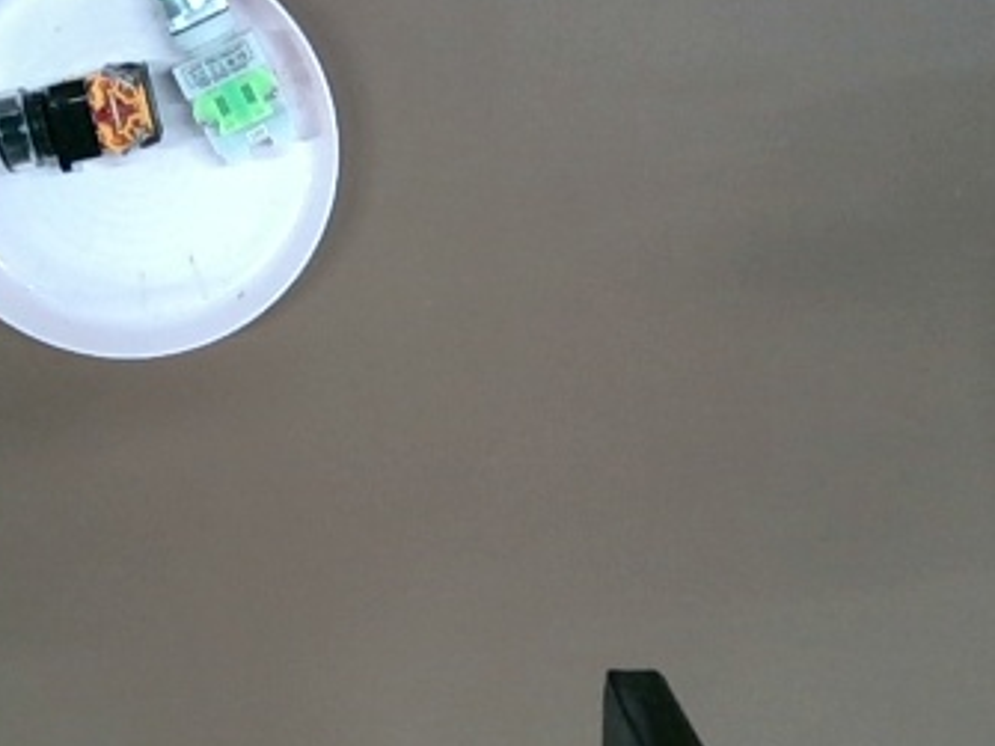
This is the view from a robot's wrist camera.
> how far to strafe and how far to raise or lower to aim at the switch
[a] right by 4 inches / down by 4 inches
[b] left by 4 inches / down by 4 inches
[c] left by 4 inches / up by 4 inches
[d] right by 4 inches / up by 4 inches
[c]
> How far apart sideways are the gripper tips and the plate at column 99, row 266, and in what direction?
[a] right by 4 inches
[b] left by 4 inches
[b]
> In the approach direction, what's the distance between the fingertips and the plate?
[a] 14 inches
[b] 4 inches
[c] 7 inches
[a]
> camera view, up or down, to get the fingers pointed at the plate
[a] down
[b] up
[b]
